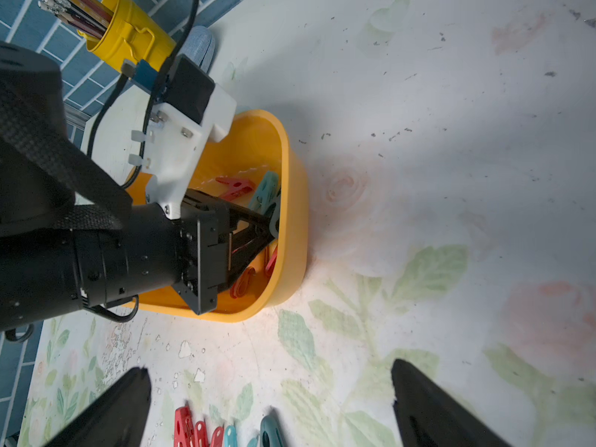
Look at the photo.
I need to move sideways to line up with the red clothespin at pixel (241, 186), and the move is 2.6 centimeters to the left.
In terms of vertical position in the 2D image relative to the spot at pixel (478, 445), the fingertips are further up.
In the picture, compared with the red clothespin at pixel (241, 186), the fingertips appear lower.
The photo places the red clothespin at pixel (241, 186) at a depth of 28.3 centimeters.
